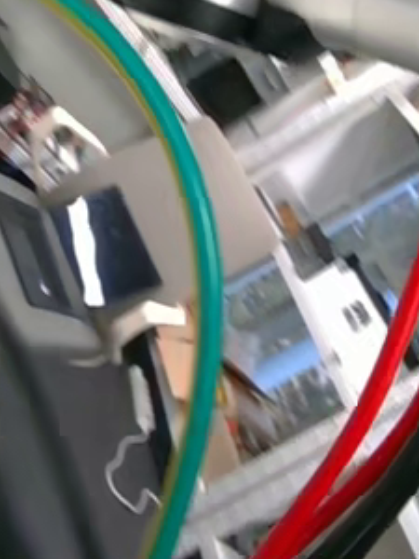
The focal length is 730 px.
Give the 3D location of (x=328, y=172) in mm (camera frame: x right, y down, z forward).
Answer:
(629, -572, 3837)

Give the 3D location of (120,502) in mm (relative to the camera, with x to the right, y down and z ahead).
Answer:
(-287, 706, 2432)

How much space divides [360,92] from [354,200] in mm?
776

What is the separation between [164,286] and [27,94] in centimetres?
115.8

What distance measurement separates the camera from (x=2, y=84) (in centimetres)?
247.7

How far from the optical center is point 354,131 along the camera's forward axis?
3705 mm

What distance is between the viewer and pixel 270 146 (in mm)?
3511

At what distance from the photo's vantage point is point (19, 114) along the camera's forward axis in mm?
2564

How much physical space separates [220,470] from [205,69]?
1.622 meters

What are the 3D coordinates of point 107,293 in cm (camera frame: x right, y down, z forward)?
(-24.7, 3.0, 178.0)

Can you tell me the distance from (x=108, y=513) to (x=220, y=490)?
0.433m

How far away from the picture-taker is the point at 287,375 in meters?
3.629

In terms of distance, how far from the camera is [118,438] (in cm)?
265.4

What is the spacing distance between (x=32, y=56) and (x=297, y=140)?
136.3 centimetres

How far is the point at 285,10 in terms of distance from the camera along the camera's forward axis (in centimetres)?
37.6

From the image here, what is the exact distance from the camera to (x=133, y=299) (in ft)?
5.795

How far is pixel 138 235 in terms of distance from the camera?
184.2 cm
